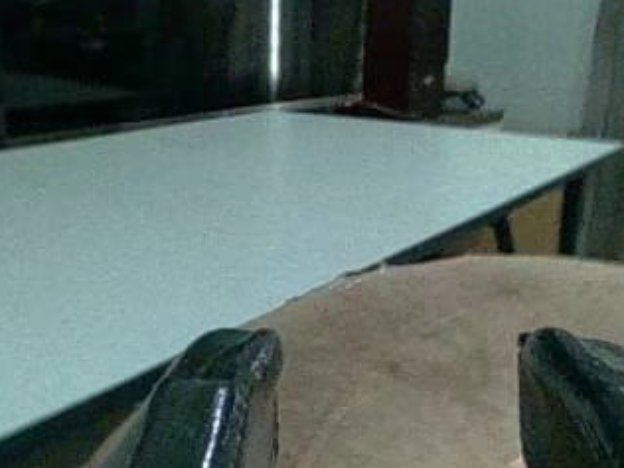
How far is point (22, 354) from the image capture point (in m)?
0.482

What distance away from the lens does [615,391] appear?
75 millimetres

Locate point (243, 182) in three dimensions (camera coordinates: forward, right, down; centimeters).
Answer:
(89.7, -7.5, -5.5)

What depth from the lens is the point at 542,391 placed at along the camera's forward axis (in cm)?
9.0

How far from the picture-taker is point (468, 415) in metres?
0.462

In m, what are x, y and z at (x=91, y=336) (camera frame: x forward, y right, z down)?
(0.505, -0.138, 0.065)

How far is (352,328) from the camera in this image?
47.7cm

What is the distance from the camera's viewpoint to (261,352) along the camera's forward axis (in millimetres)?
90

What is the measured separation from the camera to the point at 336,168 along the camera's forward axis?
0.963 m

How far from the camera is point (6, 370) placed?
0.462 m

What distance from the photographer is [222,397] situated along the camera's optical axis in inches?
2.96
